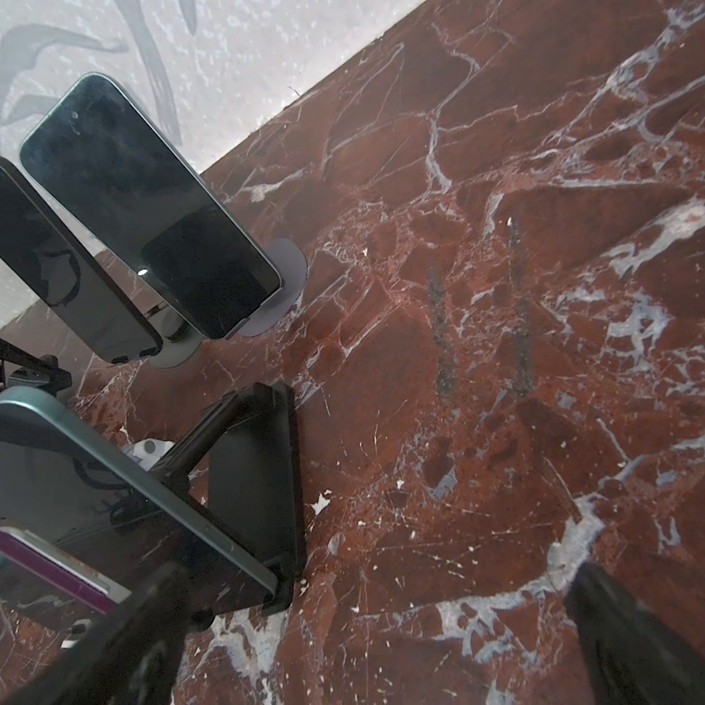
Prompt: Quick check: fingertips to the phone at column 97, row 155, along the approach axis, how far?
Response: Approximately 18.8 centimeters.

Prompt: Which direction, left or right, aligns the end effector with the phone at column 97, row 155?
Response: Going by the photo, left.

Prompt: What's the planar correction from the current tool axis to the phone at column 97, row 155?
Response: It's 15.3 centimeters to the left and 8.1 centimeters up in the gripper's frame.

